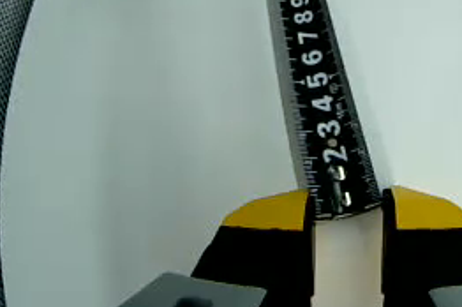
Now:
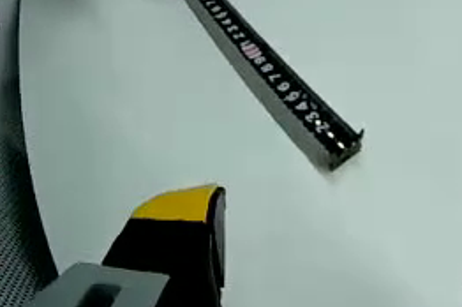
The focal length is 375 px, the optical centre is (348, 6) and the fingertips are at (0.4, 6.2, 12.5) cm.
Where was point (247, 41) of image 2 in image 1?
out of view
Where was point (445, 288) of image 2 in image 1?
out of view
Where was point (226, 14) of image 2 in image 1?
out of view
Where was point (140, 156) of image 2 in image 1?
[121, 96]
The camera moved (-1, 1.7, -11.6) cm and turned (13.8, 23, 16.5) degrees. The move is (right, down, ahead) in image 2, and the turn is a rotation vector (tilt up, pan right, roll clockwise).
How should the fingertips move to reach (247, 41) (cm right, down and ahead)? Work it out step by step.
In image 1: out of view, so can't triangulate
Depth ≈ 26.5 cm
Right of the camera ≈ -7.3 cm
Down from the camera ≈ 2.6 cm
Offset = (right, down, depth) - fingertips = (-7.3, 2.6, 26.5) - (0.4, 6.2, 12.5) = (-7.7, -3.6, 14.0) cm
Would closing now pinch that exact spot? no
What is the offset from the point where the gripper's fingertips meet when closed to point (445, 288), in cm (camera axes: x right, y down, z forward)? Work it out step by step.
In image 1: out of view, so can't triangulate
Depth ≈ 14.8 cm
Right of the camera ≈ 5.0 cm
Down from the camera ≈ 14.5 cm
Offset = (right, down, depth) - fingertips = (5.0, 14.5, 14.8) - (0.4, 6.2, 12.5) = (4.6, 8.3, 2.3) cm
Would closing now pinch that exact spot? no
